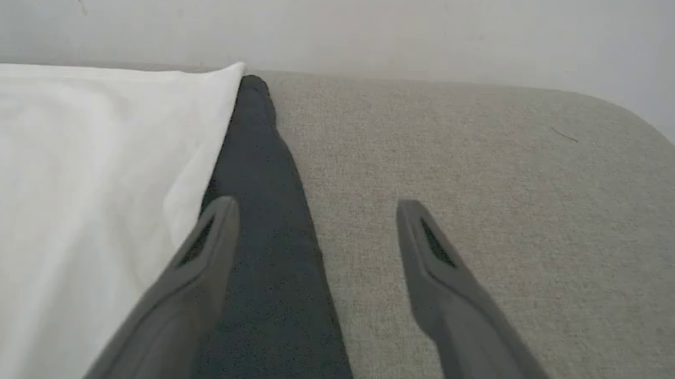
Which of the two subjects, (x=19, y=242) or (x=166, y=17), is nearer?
(x=19, y=242)

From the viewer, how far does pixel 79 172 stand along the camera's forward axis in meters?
0.22

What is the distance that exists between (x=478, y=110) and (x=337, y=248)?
0.19 metres

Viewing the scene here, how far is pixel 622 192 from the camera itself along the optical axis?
0.28 metres

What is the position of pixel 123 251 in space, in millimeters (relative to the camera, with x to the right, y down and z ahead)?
(-99, 28, 189)

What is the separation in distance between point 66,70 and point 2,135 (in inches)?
3.73

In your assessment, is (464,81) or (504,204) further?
(464,81)

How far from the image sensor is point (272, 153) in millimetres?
248

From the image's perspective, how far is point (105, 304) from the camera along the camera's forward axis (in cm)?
17.0

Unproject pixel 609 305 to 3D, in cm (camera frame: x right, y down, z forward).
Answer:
(13.3, 5.7, 21.4)

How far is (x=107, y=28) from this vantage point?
1.431 ft

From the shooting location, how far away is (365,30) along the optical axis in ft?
1.47

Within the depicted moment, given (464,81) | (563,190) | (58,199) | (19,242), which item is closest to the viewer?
(19,242)

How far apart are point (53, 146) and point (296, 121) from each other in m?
0.15

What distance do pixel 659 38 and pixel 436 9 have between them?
256 mm

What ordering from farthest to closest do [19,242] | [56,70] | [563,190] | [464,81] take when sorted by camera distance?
[464,81] → [56,70] → [563,190] → [19,242]

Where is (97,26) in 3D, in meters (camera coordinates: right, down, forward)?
(-0.267, -0.181, 0.434)

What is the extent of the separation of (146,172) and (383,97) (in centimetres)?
19.4

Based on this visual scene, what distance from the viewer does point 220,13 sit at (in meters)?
0.43

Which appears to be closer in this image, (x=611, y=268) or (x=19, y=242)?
(x=19, y=242)

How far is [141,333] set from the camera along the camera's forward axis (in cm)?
7.2

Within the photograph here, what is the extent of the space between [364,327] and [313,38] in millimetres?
354

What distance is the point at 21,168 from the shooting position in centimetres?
21.9
